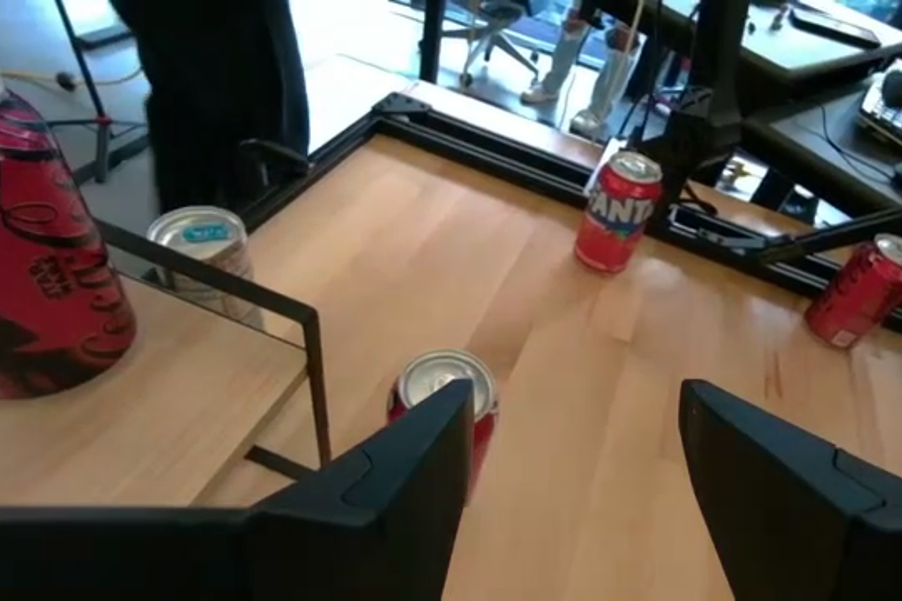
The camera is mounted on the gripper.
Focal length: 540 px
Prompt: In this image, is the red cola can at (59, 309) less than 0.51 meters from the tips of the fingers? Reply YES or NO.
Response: YES

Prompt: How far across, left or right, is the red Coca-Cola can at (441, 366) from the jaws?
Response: Just about 0.060 meters to the left.

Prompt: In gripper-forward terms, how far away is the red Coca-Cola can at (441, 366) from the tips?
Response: I'd say 0.186 meters.

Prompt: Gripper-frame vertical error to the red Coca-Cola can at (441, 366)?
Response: Move the gripper 0.084 meters down.

